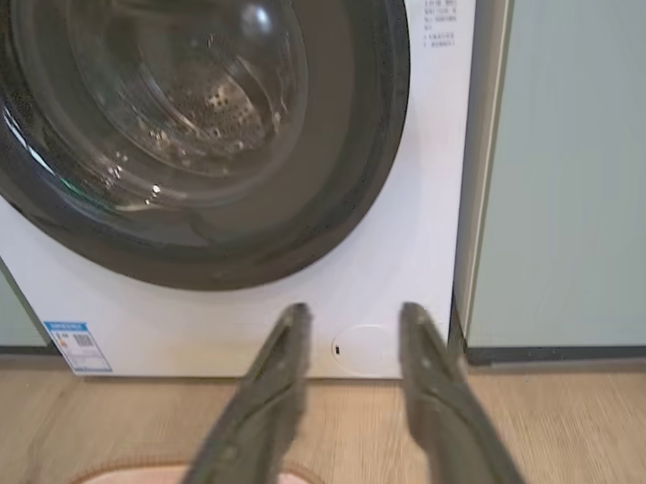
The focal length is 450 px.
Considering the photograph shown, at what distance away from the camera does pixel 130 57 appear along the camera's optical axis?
489 mm

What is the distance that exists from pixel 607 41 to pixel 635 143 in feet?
0.407

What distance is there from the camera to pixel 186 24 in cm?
46.1

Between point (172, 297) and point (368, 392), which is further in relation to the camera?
point (368, 392)

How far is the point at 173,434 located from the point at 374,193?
1.610ft

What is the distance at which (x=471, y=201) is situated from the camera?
53.3cm

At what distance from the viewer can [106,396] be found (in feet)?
2.515

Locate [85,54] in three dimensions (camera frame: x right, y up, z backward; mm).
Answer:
(-255, 203, -489)

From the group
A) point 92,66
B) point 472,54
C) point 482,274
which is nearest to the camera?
point 472,54

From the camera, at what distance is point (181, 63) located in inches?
19.05

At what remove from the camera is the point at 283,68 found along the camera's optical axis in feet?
1.504

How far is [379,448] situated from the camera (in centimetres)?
62.8

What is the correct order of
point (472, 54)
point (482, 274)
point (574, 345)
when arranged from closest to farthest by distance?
point (472, 54), point (482, 274), point (574, 345)

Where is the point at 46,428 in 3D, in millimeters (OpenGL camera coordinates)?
(-441, -297, -727)

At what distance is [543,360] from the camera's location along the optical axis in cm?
67.1

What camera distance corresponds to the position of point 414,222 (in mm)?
534

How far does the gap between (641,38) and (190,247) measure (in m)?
0.543

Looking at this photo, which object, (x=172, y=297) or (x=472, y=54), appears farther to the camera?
(x=172, y=297)

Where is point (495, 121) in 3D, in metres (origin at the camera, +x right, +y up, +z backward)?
(0.187, 0.131, -0.474)

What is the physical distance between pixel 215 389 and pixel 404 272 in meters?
0.388

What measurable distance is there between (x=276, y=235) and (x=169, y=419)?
38.6 cm

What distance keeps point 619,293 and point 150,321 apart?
0.670 m
